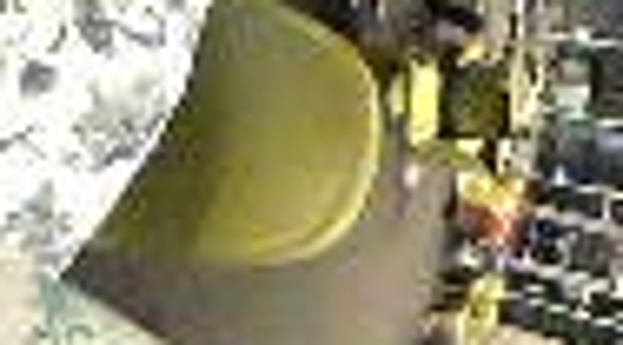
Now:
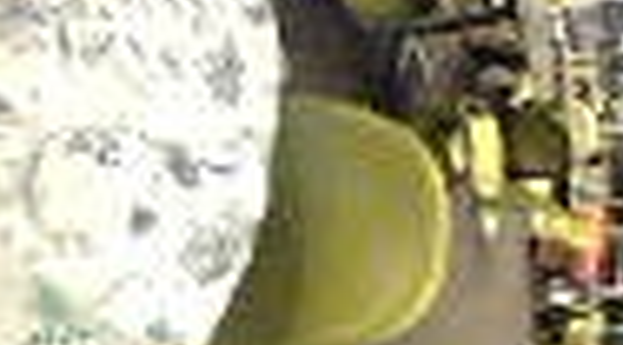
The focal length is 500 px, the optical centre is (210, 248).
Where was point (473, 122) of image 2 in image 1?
[417, 71]
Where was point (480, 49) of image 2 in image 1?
[438, 1]
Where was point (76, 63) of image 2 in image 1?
out of view
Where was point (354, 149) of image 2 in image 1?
[292, 57]
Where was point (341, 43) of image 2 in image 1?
out of view
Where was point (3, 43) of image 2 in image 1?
out of view
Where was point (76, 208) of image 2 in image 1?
out of view
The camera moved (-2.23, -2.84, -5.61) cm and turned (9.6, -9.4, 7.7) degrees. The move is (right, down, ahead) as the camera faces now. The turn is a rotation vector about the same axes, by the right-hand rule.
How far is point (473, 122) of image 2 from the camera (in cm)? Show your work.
Match in image 1: (417, 71)
Lens distortion: too large to triangulate
Estimated depth ≈ 255.9 cm
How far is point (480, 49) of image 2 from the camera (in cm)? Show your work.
Match in image 1: (438, 1)
Lens distortion: too large to triangulate
Estimated depth ≈ 295.0 cm
